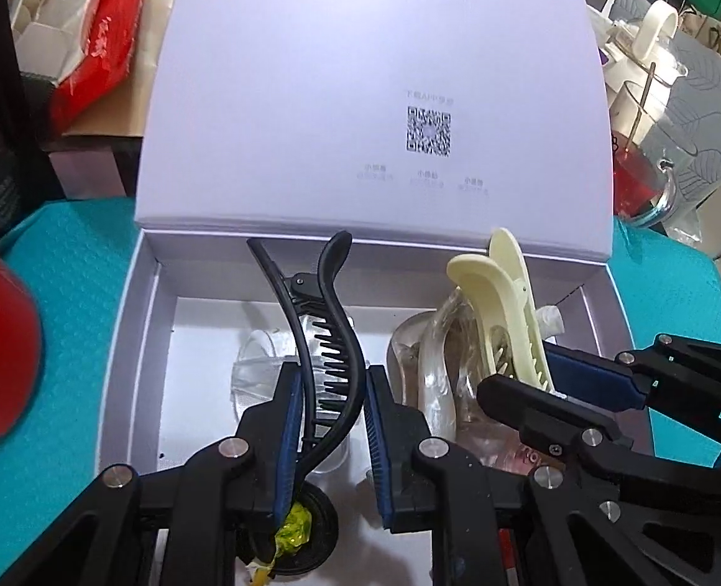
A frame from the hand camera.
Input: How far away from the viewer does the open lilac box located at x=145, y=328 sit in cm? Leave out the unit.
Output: 13.0
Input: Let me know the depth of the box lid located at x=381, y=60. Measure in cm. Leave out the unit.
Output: 13.2
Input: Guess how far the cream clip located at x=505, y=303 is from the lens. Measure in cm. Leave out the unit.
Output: 12.7
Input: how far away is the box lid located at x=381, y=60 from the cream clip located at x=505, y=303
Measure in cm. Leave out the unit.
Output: 10.4
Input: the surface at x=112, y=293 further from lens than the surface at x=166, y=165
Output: yes
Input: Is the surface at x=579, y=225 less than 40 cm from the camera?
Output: yes
